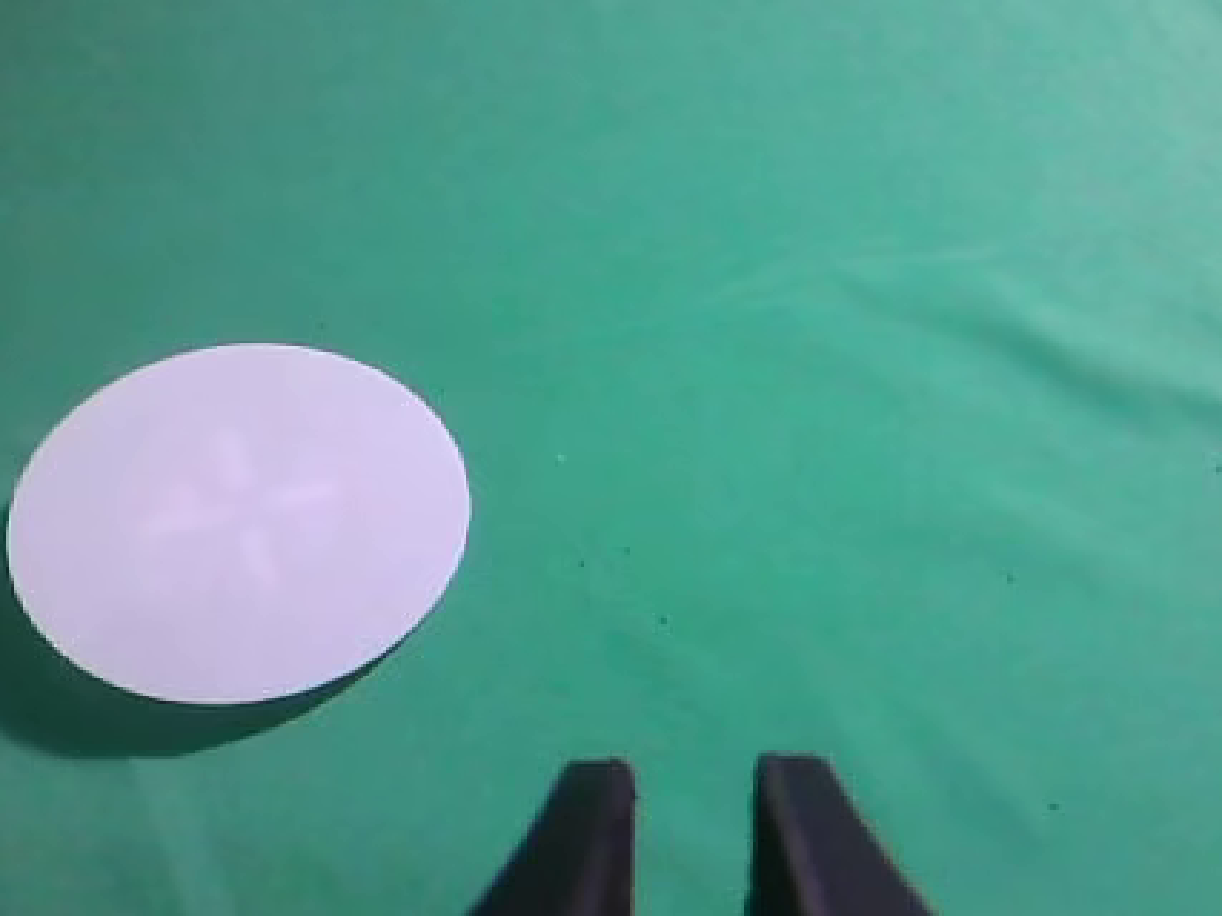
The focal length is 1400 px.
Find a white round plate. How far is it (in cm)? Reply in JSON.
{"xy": [247, 516], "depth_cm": 37.7}
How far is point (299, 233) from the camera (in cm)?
45.5
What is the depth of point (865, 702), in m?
0.345
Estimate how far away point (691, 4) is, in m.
0.524
